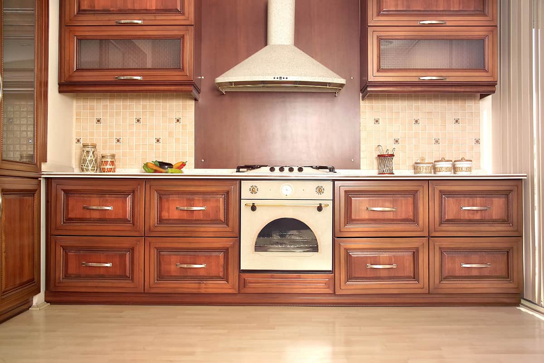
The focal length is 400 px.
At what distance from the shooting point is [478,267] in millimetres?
2553

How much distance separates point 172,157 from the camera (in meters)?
3.17

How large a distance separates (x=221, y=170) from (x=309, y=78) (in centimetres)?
98

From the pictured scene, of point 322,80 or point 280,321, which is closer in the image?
point 280,321

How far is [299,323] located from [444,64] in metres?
2.04

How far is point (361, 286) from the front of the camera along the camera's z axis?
2.54 m

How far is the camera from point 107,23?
9.30 feet

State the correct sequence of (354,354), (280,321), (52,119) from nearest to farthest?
(354,354) < (280,321) < (52,119)

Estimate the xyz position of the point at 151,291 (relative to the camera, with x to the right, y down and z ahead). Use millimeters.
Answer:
(-752, 687, 2529)

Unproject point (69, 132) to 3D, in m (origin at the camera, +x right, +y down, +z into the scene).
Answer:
(-1.54, -0.37, 3.07)

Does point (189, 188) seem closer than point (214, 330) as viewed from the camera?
No

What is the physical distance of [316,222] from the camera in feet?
8.39

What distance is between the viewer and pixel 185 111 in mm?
3174

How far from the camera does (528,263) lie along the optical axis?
255cm

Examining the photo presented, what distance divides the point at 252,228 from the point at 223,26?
165 cm

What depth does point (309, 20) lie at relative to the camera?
3.19 metres

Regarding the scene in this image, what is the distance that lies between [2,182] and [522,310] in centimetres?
309

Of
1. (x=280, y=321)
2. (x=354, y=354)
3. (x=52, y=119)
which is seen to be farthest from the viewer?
(x=52, y=119)

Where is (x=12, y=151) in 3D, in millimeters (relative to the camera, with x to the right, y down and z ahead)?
(-1460, -167, 2273)

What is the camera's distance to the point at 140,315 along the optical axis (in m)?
2.34

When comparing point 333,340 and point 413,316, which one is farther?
point 413,316

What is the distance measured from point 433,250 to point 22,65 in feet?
9.02

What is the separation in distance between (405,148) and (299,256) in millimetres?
1306
